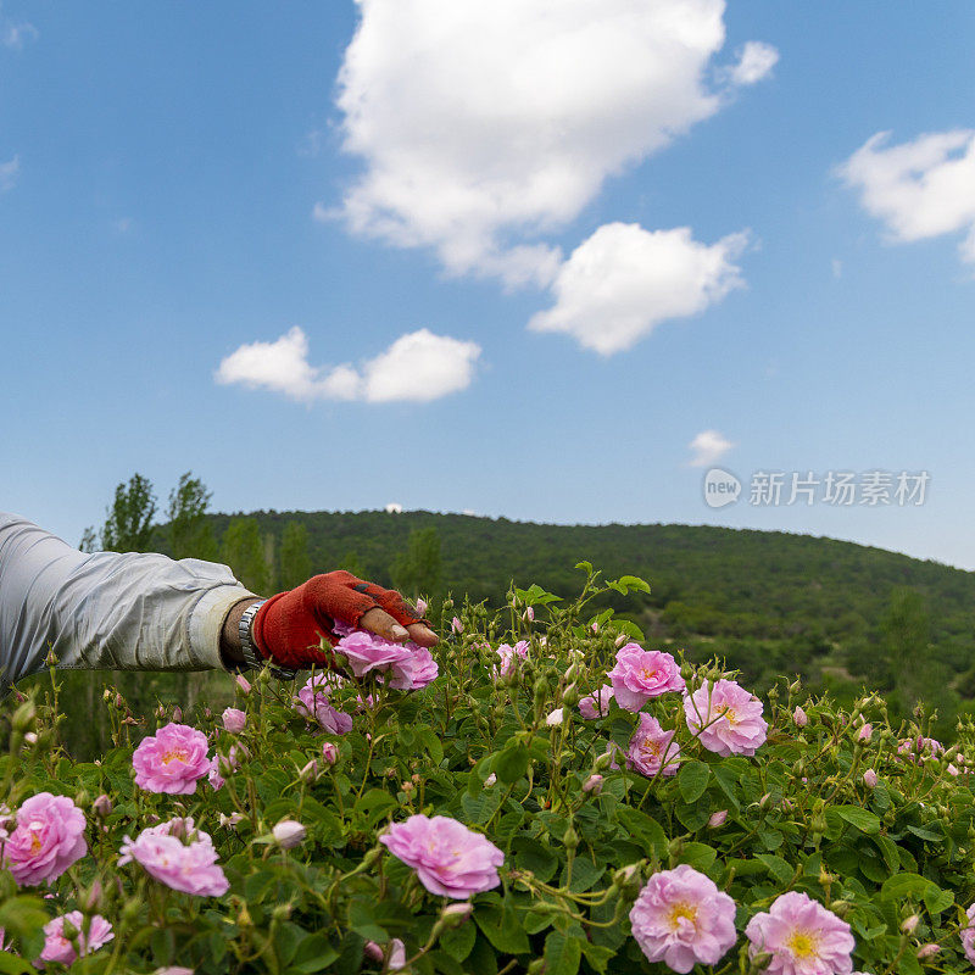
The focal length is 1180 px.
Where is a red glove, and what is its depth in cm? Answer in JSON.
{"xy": [318, 614], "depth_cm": 100.4}
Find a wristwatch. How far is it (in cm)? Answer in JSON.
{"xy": [252, 650], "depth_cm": 107.5}
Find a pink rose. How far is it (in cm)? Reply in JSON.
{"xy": [445, 854], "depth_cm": 68.3}
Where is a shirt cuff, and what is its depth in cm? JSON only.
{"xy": [212, 623], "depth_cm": 111.7}
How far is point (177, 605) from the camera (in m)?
1.157
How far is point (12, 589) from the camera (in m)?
1.277
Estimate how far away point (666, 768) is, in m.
0.865
